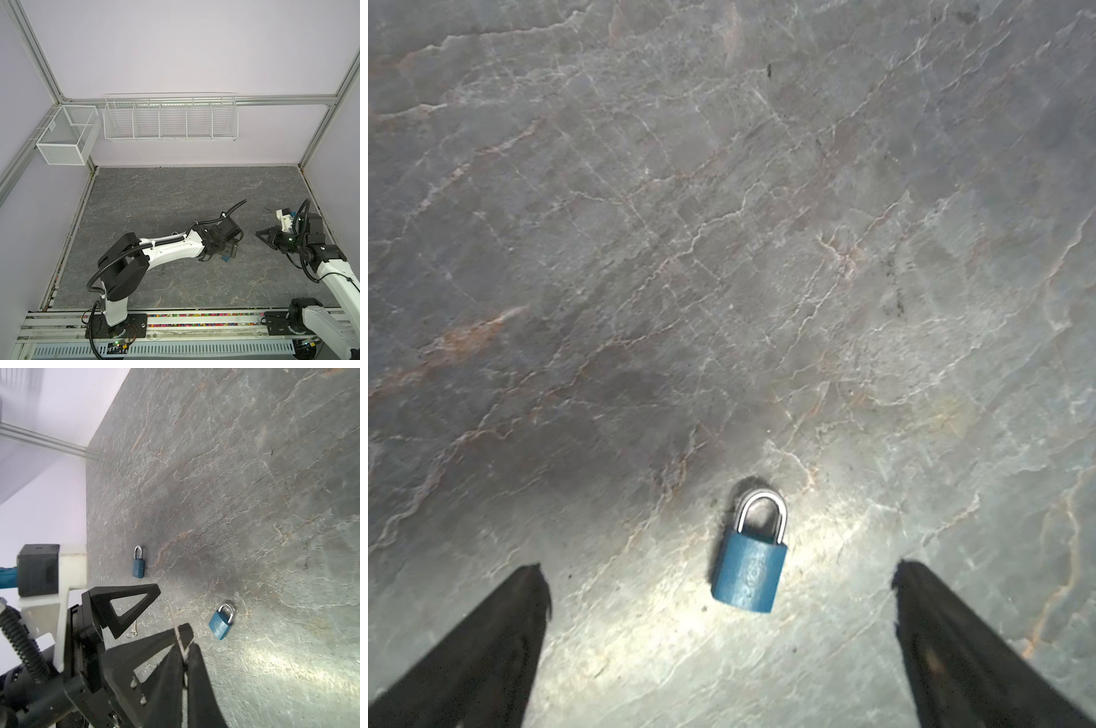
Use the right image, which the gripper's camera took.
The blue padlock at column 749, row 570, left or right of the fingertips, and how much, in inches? Right by 0.6 inches.
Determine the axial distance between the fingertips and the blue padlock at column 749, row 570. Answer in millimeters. 44 millimeters.
